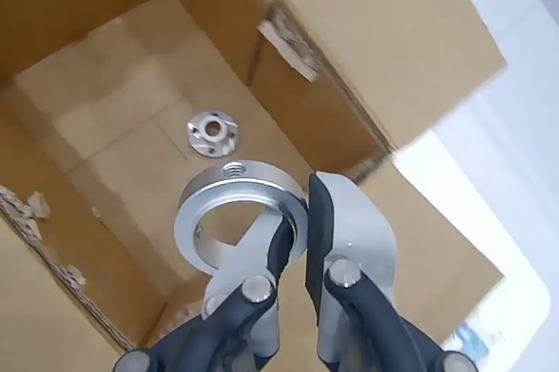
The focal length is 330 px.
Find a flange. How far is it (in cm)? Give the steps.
Pixel: (213, 135)
Edges: (187, 136), (238, 132)
Apparent size = √((238 - 187)² + (136 - 132)²) = 51 px
Real size ≈ 5.5 cm
Distance from the camera = focal length · real size / apparent size = 330 · 5.5 / 51 = 35.6 cm
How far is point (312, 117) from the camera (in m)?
0.324
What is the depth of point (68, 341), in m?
0.189
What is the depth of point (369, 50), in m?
0.256
